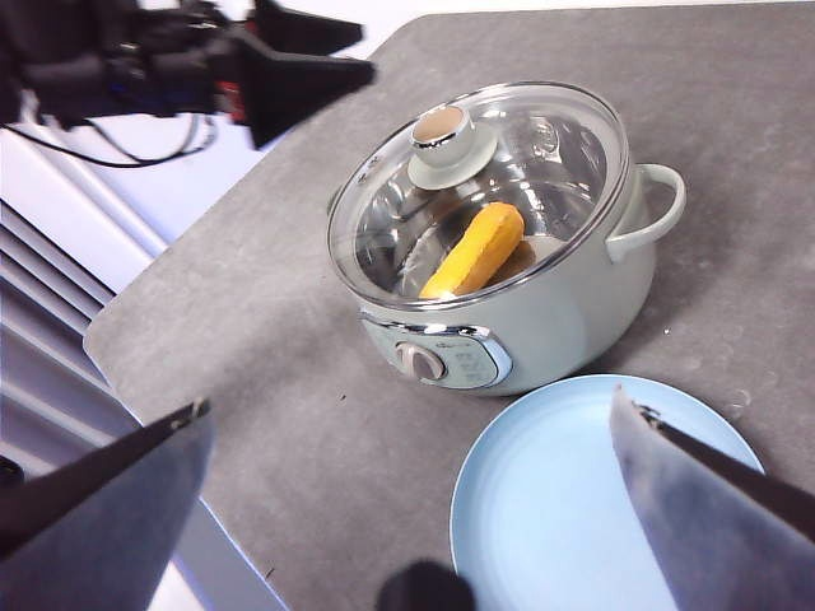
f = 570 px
What's the horizontal offset of the light-blue plate @ <560, 498> from the tool tip in this view? Right 0.099 m.
What's the horizontal offset of the corn @ <474, 250> from the tool tip in this view? Right 0.047 m.
What forward distance along the gripper's axis separates the fingertips from the light-blue plate @ <560, 498>? About 0.204 m.
Using the camera on the wrist, should the hand be nudged up or down to point right at the light-blue plate @ <560, 498>? Down.
In the direction the gripper is pointing, how far off is the corn @ <474, 250>? About 0.338 m.
